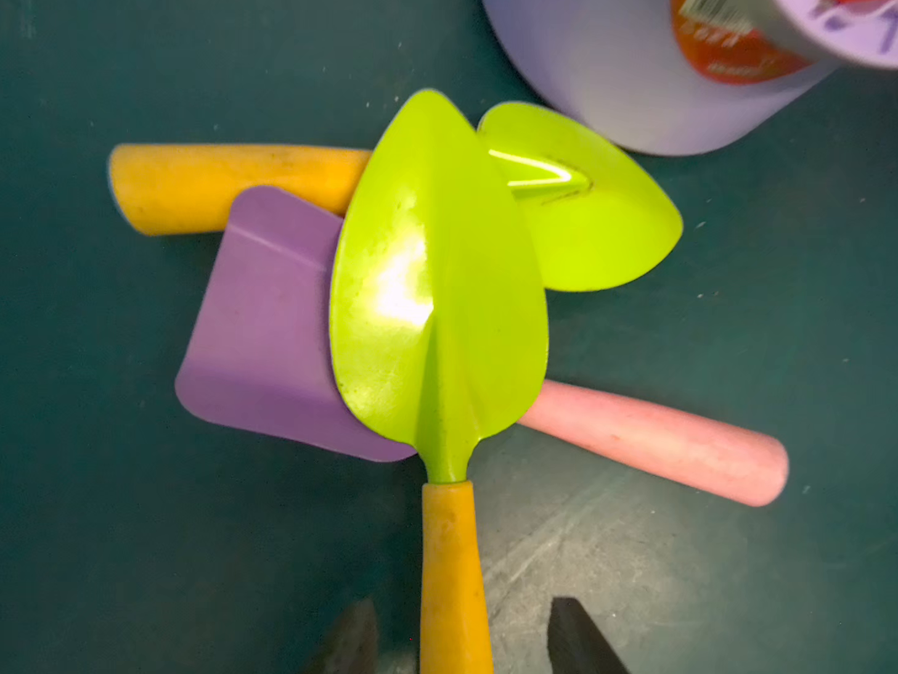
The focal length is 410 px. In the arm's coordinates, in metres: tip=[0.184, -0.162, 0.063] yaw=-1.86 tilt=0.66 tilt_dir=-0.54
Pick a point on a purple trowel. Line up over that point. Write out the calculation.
Purple trowel: at (256, 380)
Where the gripper would land: (463, 606)
Offset right in the image ≈ -0.051 m
Offset up in the image ≈ 0.049 m
Image right, in the arm's axes = (cos(yaw), sin(yaw)) = (cos(-1.86), sin(-1.86)) = (-0.285, -0.958)
Image up, in the arm's axes = (-sin(yaw), cos(yaw)) = (0.958, -0.285)
Move = offset right · image right + offset up · image up = -0.051 · (-0.285, -0.958) + 0.049 · (0.958, -0.285) = (0.061, 0.035) m
Target = tip + move = (0.184, -0.162) + (0.061, 0.035) = (0.245, -0.127) m
Length of the move = √(0.061² + 0.035²) = 0.070 m
Already lined up (within 0.02 m)? 0.070 ≥ 0.02, so no
